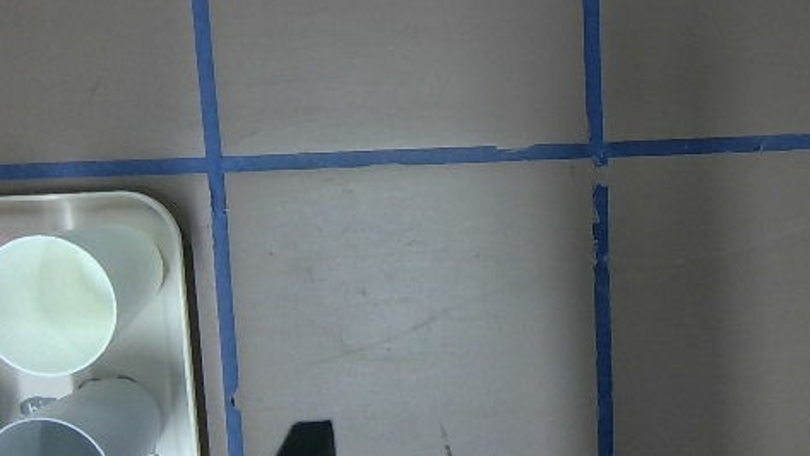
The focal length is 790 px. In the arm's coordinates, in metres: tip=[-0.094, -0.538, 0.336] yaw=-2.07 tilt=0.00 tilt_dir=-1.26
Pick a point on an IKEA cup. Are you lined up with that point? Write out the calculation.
IKEA cup: pixel (55, 295)
Spot straight below the gripper: (531, 183)
Gap right in the image ~ -0.288 m
Gap up in the image ~ -0.063 m
Image right, in the arm's axes = (cos(yaw), sin(yaw)) = (cos(-2.07), sin(-2.07)) = (-0.479, -0.878)
Image up, in the arm's axes = (-sin(yaw), cos(yaw)) = (0.878, -0.479)
Move = gap right * image right + gap up * image up = -0.288 * (-0.479, -0.878) + (-0.063) * (0.878, -0.479) = (0.083, 0.283) m
Goal = tip + move = (-0.094, -0.538) + (0.083, 0.283) = (-0.011, -0.255) m
Length of the move = sqrt(0.083**2 + 0.283**2) = 0.295 m
Lined up (within 0.02 m)? 0.295 >= 0.02, so no
